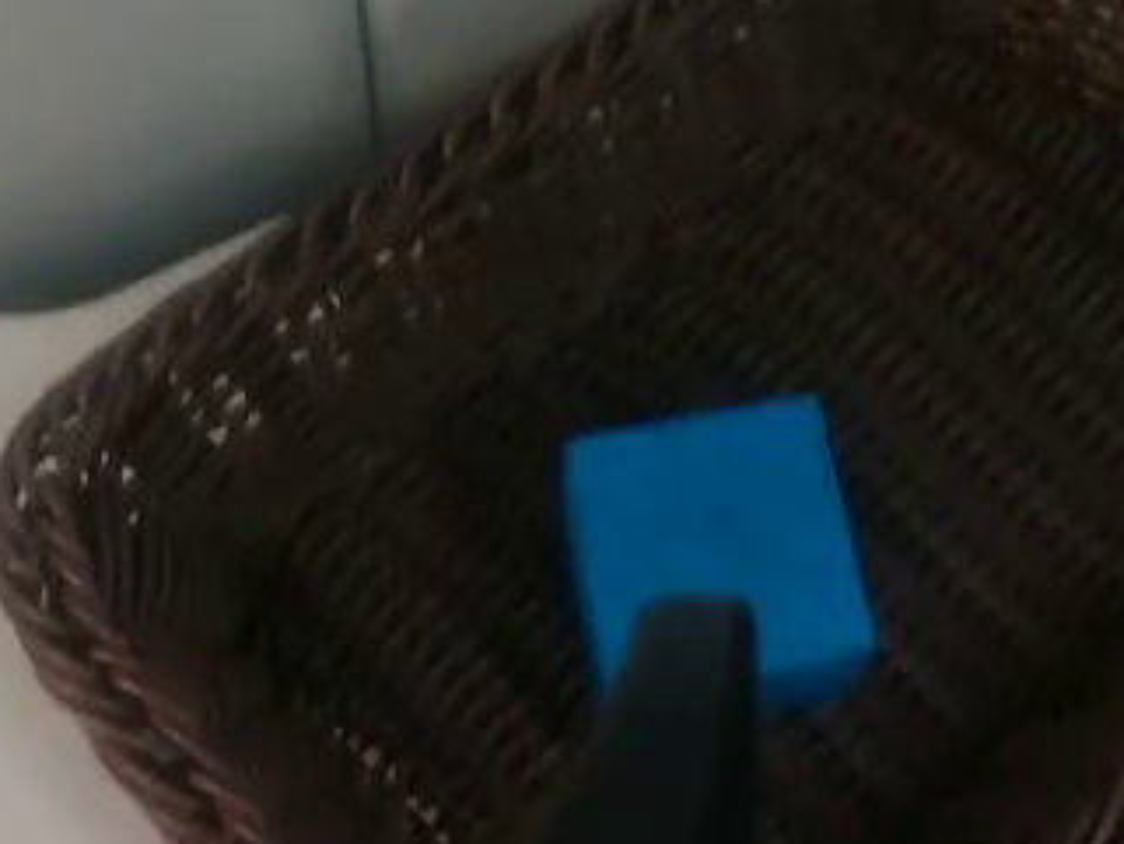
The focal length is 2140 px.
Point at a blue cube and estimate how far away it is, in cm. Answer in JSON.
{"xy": [691, 506], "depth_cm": 39.1}
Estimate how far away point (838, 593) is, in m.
0.387
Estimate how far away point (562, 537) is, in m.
0.442
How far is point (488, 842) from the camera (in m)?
0.414
